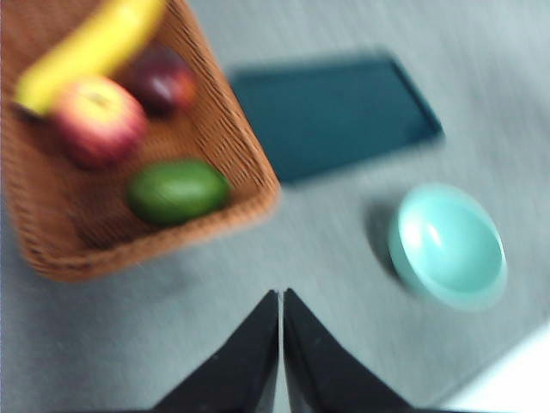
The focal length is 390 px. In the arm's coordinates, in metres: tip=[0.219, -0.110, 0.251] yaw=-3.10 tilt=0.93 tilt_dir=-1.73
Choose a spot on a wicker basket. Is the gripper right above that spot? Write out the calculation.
Wicker basket: pixel (246, 138)
Where the gripper would land: (209, 388)
Gap right in the image ≈ 0.007 m
Gap up in the image ≈ 0.203 m
Image right, in the arm's axes = (cos(yaw), sin(yaw)) = (cos(-3.10), sin(-3.10)) = (-0.999, -0.042)
Image up, in the arm's axes = (-sin(yaw), cos(yaw)) = (0.042, -0.999)
Move = gap right × image right + gap up × image up = 0.007 × (-0.999, -0.042) + 0.203 × (0.042, -0.999) = (0.002, -0.203) m
New position = tip + move = (0.219, -0.110) + (0.002, -0.203) = (0.221, -0.313) m
Length of the move = √(0.002² + (-0.203)²) = 0.203 m
Lined up (within 0.02 m)? 0.203 ≥ 0.02, so no
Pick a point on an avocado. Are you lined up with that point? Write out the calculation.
Avocado: pixel (177, 190)
Where the gripper would land: (209, 388)
Gap right in the image ≈ -0.046 m
Gap up in the image ≈ 0.138 m
Image right, in the arm's axes = (cos(yaw), sin(yaw)) = (cos(-3.10), sin(-3.10)) = (-0.999, -0.042)
Image up, in the arm's axes = (-sin(yaw), cos(yaw)) = (0.042, -0.999)
Move = gap right × image right + gap up × image up = -0.046 × (-0.999, -0.042) + 0.138 × (0.042, -0.999) = (0.052, -0.136) m
New position = tip + move = (0.219, -0.110) + (0.052, -0.136) = (0.271, -0.246) m
Length of the move = √(0.052² + (-0.136)²) = 0.146 m
Lined up (within 0.02 m)? 0.146 ≥ 0.02, so no
